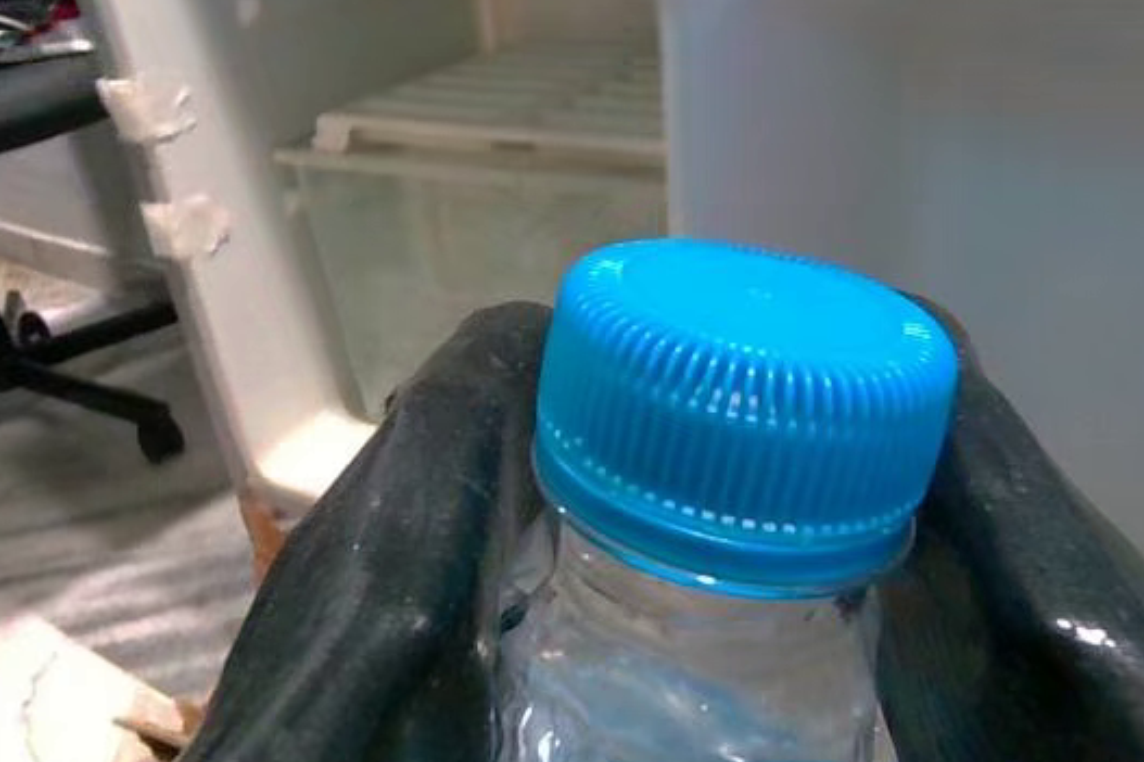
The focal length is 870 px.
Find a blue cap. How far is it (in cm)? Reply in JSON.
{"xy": [745, 404], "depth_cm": 5.9}
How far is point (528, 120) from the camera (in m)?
0.531
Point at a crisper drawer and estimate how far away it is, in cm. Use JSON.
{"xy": [428, 237], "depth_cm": 58.3}
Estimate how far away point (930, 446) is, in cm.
6.4
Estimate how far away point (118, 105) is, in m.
0.528
